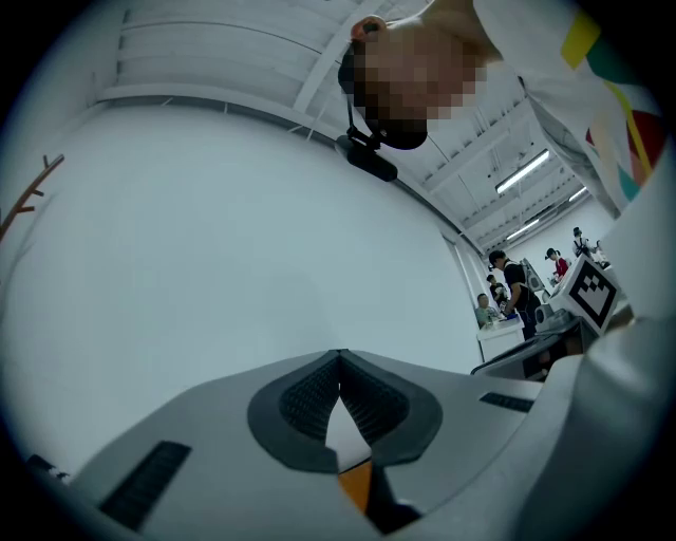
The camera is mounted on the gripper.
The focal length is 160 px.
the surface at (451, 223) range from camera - 264.9 cm
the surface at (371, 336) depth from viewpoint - 59.4 cm
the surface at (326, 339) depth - 49.2 cm
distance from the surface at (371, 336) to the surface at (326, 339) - 19.8 cm
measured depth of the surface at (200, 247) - 39.1 cm
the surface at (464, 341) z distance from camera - 105.6 cm
